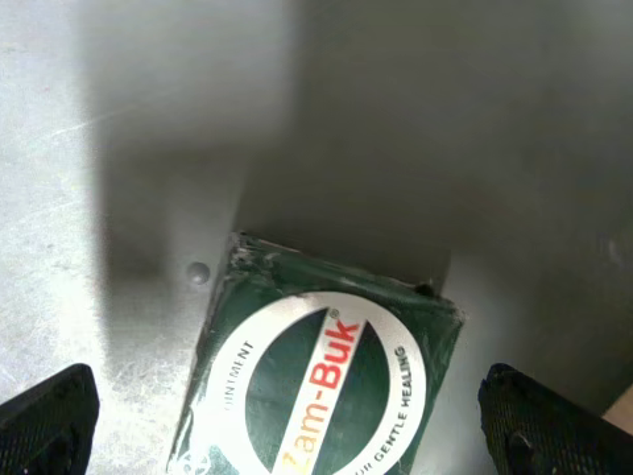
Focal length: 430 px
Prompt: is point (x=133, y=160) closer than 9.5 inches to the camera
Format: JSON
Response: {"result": true}

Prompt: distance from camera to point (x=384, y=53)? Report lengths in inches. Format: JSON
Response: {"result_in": 4.7}

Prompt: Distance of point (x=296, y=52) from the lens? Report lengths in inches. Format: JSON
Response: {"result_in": 4.5}

